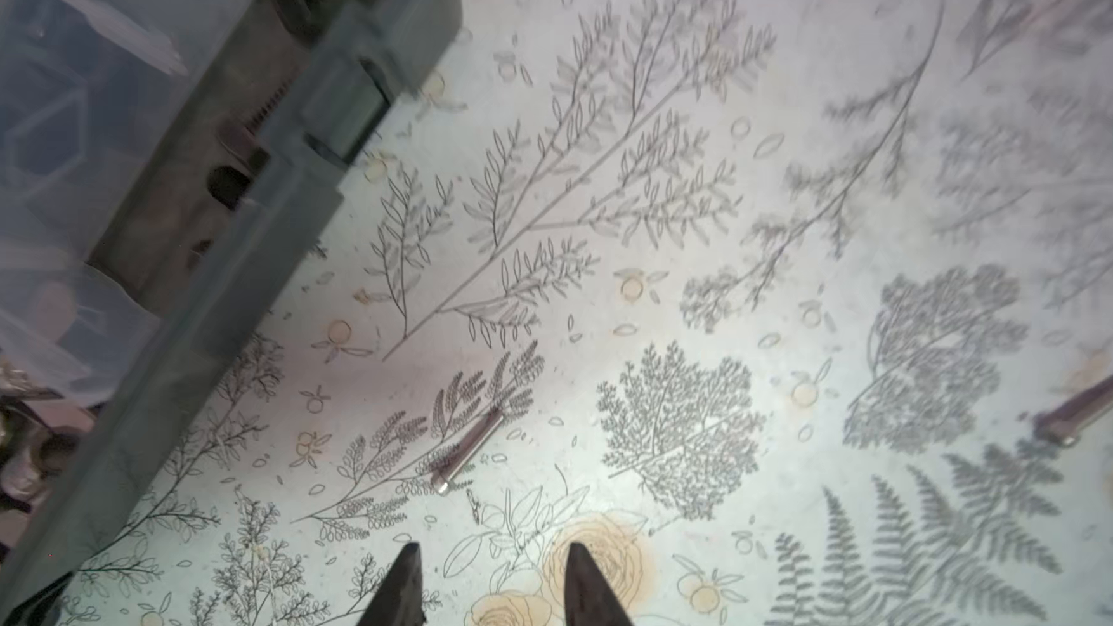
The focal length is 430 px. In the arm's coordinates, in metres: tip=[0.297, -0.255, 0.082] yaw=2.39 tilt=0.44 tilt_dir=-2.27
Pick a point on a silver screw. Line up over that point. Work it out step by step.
Silver screw: pixel (468, 450)
Going straight down, the gripper lands at: (503, 459)
Error right in the picture ≈ -0.013 m
Error up in the picture ≈ 0.003 m
Picture right, in the arm's axes = (cos(yaw), sin(yaw)) = (cos(2.39), sin(2.39)) = (-0.731, 0.683)
Picture up, in the arm's axes = (-sin(yaw), cos(yaw)) = (-0.683, -0.731)
Move = error right × picture right + error up × picture up = -0.013 × (-0.731, 0.683) + 0.003 × (-0.683, -0.731) = (0.007, -0.011) m
New position = tip + move = (0.297, -0.255) + (0.007, -0.011) = (0.304, -0.266) m
Distance to move = √(0.007² + (-0.011)²) = 0.013 m
Lined up before moving (within 0.02 m)? 0.013 < 0.02, so yes
